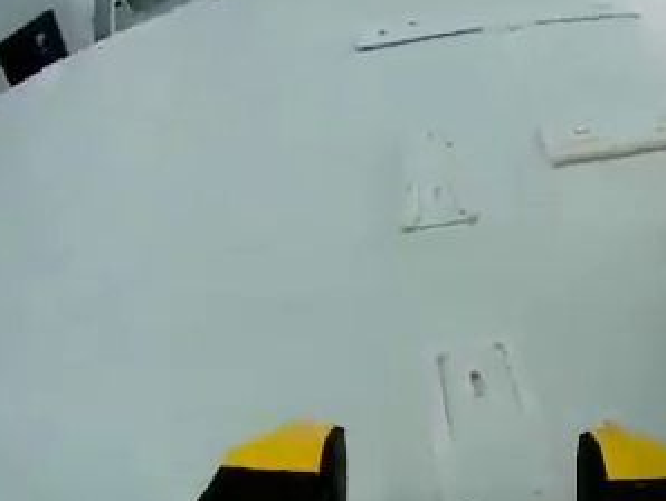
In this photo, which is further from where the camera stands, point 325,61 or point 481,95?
point 325,61

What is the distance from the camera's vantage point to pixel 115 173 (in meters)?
0.38

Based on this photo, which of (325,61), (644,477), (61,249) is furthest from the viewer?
(325,61)

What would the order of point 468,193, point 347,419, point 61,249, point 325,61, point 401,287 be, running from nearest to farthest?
point 347,419 → point 401,287 → point 468,193 → point 61,249 → point 325,61

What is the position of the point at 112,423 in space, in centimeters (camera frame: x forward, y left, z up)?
(20.0, 11.0, -8.3)

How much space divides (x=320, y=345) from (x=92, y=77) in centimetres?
73.9

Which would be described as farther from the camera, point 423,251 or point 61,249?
point 61,249

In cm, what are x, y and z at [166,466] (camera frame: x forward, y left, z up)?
(17.7, 7.5, -9.0)

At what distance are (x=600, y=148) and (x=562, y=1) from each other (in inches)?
11.50

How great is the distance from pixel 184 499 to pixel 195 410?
4.1 cm

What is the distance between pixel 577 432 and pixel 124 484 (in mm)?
185

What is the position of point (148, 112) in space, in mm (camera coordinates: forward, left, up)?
(465, 204, 138)

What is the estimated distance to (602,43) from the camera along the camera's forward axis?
322 mm

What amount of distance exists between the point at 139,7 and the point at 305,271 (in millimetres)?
2448

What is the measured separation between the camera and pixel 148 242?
29.2 centimetres

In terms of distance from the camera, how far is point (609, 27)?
1.115 ft

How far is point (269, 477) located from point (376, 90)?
314 mm

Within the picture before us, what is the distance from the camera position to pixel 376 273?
0.22m

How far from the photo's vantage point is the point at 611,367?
0.483 feet

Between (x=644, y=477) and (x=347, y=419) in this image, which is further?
(x=347, y=419)

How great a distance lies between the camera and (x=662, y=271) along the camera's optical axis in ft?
0.54

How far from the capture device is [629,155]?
21.9 centimetres

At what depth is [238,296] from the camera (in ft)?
0.77
